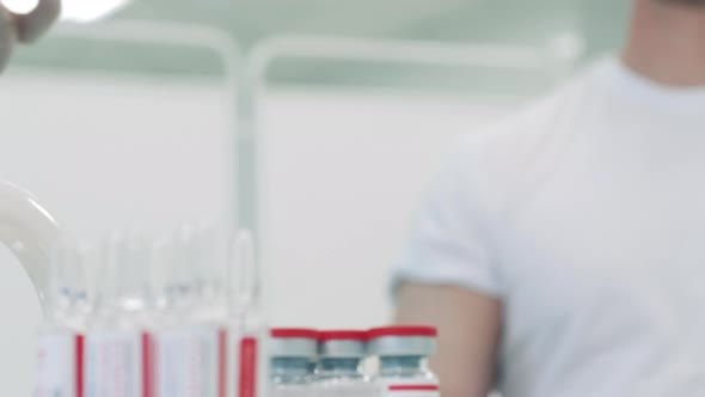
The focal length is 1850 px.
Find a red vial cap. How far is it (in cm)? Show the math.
Pixel: (403, 331)
Edge pixels: (367, 333), (437, 330)
Apparent span = √((437 − 367)² + (333 − 330)²) = 70 px
Physical span ≈ 2.1 cm
Depth = focal length × physical span / apparent span = 1850 × 2.1 / 70 = 55.5 cm
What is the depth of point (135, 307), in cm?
52.8
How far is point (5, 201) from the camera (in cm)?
57.1
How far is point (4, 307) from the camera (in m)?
0.670
